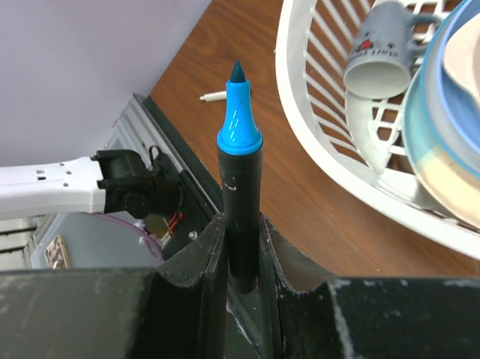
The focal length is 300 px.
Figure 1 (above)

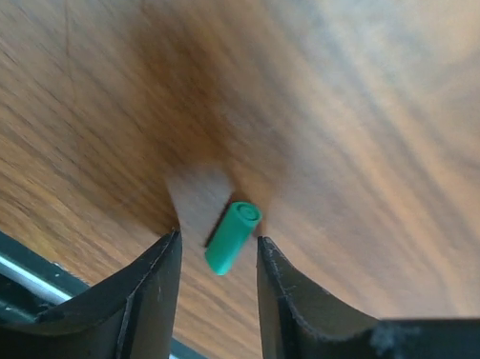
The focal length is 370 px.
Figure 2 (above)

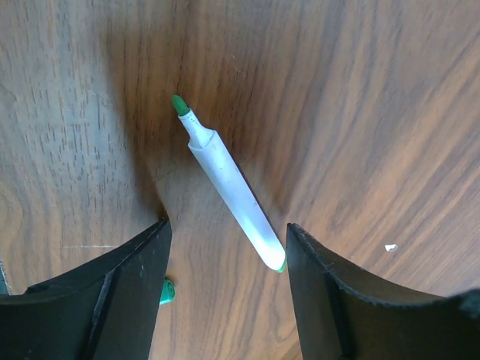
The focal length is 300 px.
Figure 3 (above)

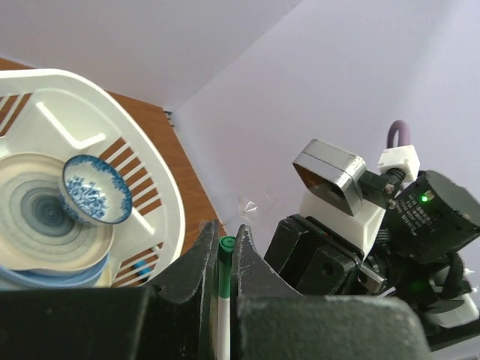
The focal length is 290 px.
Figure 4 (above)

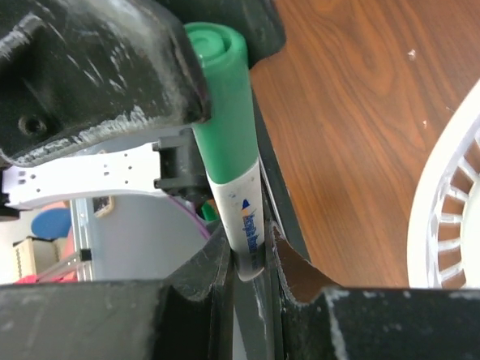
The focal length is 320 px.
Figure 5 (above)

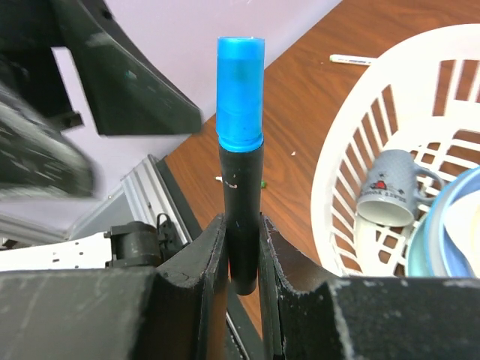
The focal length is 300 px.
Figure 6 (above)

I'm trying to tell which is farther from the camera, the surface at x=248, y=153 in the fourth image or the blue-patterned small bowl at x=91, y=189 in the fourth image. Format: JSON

{"result": "surface at x=248, y=153 in the fourth image"}

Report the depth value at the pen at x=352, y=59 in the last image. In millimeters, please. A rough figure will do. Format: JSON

{"result_mm": 545}

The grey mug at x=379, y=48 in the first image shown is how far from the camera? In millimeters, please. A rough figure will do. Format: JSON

{"result_mm": 290}

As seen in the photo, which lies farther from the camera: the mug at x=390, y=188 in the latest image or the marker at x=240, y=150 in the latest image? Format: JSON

{"result": "mug"}

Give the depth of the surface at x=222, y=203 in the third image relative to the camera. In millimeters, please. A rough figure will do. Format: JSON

{"result_mm": 147}

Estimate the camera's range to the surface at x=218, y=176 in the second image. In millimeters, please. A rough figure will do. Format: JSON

{"result_mm": 134}

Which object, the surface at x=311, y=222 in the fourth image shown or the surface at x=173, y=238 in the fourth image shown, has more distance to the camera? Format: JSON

{"result": "surface at x=173, y=238 in the fourth image shown"}

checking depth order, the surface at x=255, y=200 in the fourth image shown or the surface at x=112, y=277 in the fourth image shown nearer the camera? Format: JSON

{"result": "surface at x=112, y=277 in the fourth image shown"}

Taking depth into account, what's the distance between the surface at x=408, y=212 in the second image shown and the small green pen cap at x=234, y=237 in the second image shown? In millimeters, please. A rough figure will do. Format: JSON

{"result_mm": 73}

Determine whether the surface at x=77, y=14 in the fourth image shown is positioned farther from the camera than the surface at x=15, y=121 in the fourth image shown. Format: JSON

{"result": true}

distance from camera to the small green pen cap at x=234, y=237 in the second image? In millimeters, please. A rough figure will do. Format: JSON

{"result_mm": 141}

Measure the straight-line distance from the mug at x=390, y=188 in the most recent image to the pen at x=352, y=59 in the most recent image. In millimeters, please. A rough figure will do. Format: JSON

{"result_mm": 307}

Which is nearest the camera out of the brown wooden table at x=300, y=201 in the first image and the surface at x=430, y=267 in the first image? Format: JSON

{"result": "surface at x=430, y=267 in the first image"}

